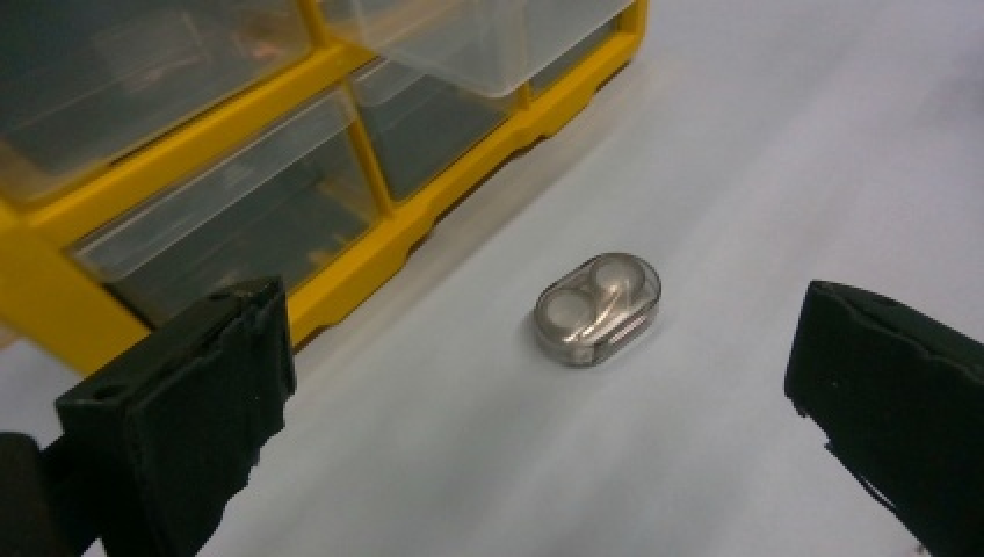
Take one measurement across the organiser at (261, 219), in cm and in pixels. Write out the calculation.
Actual span ≈ 11.1 cm
Edges: (127, 299), (356, 163)
Span in pixels = √((356 − 127)² + (299 − 163)²) = 266 px
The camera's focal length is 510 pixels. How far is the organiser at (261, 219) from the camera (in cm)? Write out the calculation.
Depth = focal length × actual span / span in pixels = 510 × 11.1 / 266 = 21.3 cm
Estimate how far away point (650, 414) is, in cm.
21.4
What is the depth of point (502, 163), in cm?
33.5
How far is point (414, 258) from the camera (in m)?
0.289
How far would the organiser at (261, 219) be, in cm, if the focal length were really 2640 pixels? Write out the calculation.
Depth = focal length × actual span / span in pixels = 2640 × 11.1 / 266 = 110.2 cm
